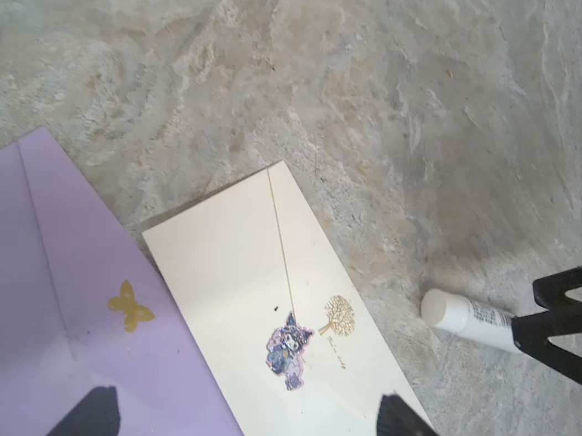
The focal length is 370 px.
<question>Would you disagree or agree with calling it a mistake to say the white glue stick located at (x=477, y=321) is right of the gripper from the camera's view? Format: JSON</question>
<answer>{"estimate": "disagree"}</answer>
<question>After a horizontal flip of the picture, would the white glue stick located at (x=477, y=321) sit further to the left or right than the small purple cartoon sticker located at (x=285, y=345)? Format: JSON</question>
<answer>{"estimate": "left"}</answer>
